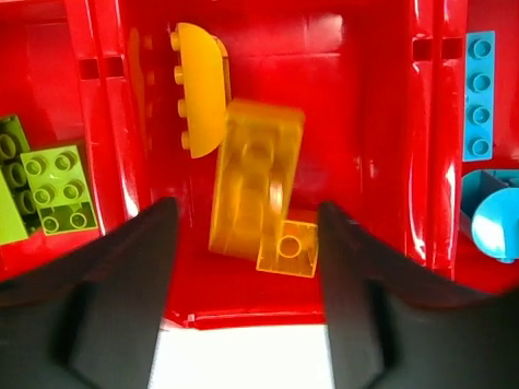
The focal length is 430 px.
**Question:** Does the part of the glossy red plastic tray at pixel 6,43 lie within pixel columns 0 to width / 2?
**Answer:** Yes.

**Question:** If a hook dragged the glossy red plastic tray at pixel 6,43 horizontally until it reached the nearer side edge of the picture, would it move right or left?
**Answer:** Left.

